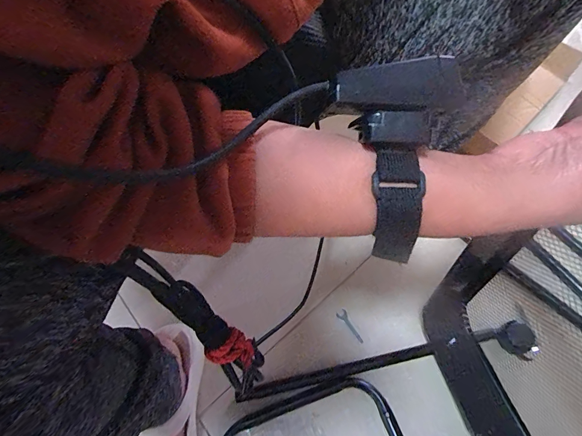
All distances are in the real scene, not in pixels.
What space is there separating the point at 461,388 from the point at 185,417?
33.8 cm

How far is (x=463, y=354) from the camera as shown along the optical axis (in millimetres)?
457

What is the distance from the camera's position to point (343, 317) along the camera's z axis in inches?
20.14

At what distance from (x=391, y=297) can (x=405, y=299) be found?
0.020 metres

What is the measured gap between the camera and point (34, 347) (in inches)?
5.38

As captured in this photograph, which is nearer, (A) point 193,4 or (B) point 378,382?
(A) point 193,4

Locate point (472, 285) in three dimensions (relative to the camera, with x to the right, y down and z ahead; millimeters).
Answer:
(250, 93, 476)

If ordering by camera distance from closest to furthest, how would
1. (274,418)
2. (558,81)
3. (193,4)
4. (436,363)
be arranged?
(193,4), (274,418), (436,363), (558,81)

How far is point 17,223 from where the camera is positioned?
0.433 ft

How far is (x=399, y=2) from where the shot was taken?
28.9 cm

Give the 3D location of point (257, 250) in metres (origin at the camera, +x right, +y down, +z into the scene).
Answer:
(-0.055, 0.053, 0.561)

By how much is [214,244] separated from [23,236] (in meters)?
0.076

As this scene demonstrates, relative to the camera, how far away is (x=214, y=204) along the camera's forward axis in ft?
0.540

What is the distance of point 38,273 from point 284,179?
4.63 inches

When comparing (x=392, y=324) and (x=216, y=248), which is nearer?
(x=216, y=248)

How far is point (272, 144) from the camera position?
0.604ft

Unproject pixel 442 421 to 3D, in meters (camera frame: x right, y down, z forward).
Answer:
(0.189, 0.254, 0.436)

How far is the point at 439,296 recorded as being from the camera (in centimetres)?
48.8

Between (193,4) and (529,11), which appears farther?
(529,11)

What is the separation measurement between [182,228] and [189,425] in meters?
0.350

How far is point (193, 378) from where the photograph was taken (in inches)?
17.11

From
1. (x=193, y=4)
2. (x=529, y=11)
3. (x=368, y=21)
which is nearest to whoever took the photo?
(x=193, y=4)
